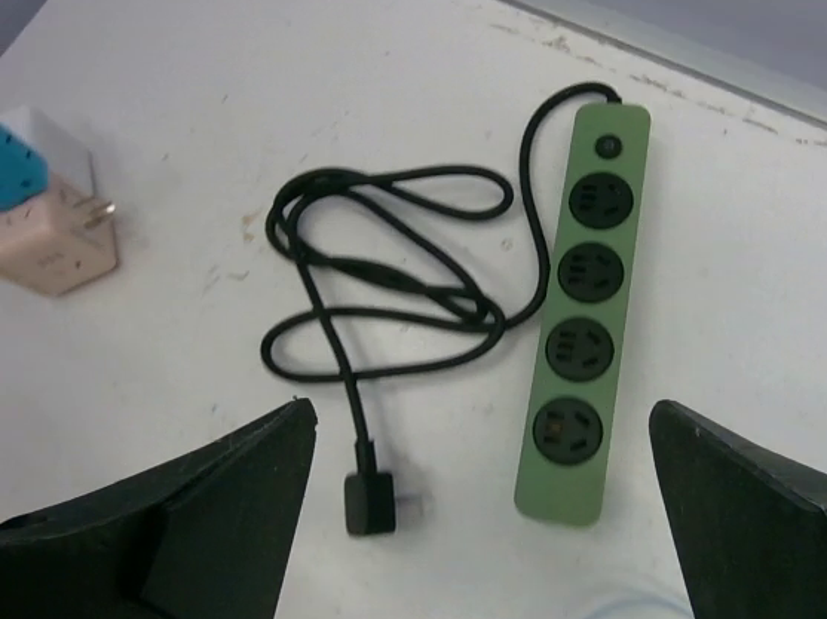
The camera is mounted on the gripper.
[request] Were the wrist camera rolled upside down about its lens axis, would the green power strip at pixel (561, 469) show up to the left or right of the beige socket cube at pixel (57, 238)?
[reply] Left.
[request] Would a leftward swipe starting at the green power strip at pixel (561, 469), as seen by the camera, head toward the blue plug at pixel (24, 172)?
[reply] Yes.
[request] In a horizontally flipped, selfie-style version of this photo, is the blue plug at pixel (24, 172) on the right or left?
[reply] Right.
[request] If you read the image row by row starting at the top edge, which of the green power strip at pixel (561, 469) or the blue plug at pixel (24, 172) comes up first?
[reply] The blue plug.
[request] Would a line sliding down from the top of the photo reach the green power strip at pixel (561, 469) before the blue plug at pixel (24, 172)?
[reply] No.
